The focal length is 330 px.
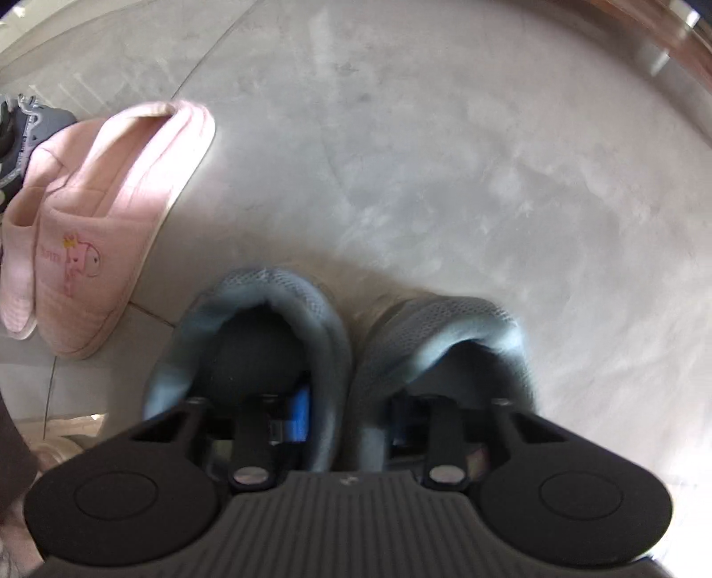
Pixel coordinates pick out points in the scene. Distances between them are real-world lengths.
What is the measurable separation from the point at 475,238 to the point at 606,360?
0.147 metres

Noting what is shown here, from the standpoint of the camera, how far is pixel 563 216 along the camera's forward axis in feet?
0.739

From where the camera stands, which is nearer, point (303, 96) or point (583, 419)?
point (583, 419)

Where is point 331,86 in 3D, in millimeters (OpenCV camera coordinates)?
(-20, -191, 253)

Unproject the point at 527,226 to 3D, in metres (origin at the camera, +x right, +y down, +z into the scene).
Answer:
(0.134, -0.056, 0.225)

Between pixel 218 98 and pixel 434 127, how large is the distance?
0.677ft

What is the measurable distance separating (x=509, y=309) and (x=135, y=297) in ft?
0.934

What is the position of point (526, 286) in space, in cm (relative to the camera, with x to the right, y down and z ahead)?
(12.6, -0.9, 21.8)

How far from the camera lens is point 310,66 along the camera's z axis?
25.9cm

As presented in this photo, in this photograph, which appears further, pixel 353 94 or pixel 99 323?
pixel 353 94

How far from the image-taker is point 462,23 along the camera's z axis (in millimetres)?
266

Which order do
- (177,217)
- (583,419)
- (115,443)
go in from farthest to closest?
(177,217), (583,419), (115,443)

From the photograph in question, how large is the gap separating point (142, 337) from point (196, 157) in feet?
0.502

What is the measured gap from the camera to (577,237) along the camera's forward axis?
0.222 meters

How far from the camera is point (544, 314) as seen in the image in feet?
0.701

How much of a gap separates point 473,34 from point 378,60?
4.99 inches

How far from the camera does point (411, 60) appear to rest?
0.838 feet

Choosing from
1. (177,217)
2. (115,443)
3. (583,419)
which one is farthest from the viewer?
(177,217)

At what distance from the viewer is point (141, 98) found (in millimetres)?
273

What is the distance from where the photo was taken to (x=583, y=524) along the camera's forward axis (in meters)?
0.036

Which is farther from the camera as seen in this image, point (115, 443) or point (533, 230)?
point (533, 230)

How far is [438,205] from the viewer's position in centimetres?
22.7

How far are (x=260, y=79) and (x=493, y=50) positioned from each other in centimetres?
24.6
